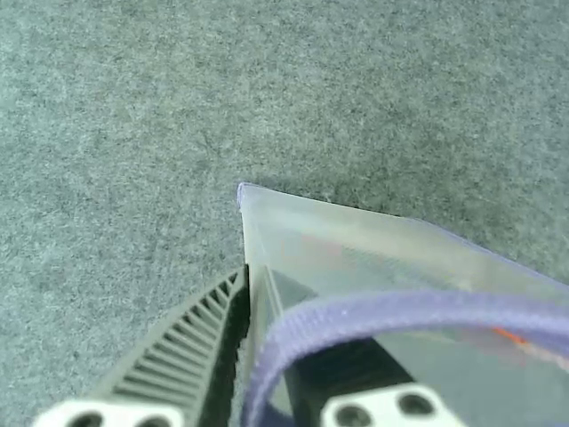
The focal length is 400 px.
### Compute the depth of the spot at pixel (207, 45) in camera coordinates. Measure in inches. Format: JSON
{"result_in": 11.5}

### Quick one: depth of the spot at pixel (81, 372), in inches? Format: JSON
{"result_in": 10.3}

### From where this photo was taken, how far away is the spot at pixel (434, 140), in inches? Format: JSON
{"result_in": 11.9}

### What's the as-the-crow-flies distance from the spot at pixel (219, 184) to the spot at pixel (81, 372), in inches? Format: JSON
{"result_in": 6.0}

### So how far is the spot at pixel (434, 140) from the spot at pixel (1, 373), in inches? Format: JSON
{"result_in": 13.3}

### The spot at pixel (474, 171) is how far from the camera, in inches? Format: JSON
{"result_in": 11.9}

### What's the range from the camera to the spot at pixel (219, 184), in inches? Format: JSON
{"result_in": 11.1}

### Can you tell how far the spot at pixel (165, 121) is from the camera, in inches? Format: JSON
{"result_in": 11.2}

